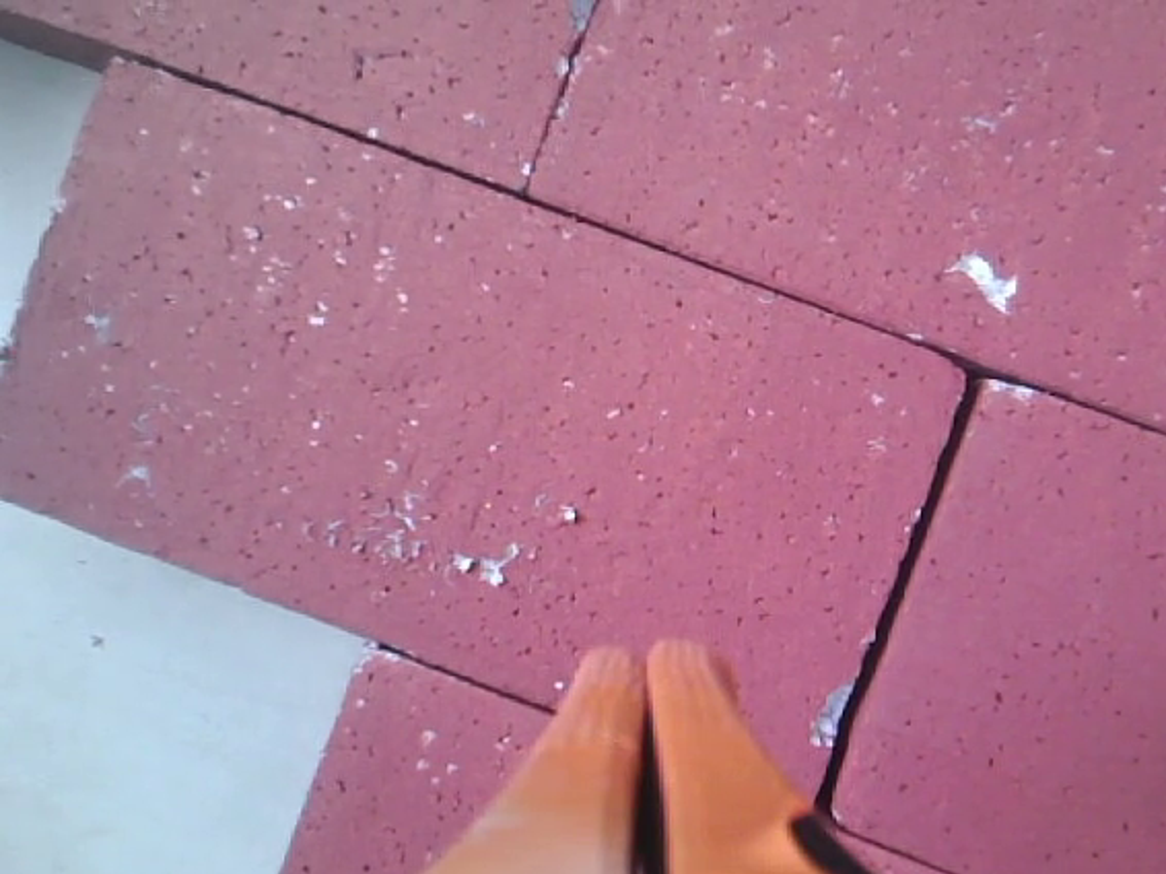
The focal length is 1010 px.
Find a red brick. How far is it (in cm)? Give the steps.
Position in the image: (285, 421)
Opposite edges: (384, 639), (542, 211)
Apparent span = √((542 − 384)² + (639 − 211)²) = 456 px
Physical span ≈ 11.7 cm
Depth = focal length × physical span ÷ apparent span = 1010 × 11.7 ÷ 456 = 25.9 cm
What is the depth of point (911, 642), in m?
0.255
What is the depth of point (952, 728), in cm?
25.4
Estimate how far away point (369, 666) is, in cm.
26.3
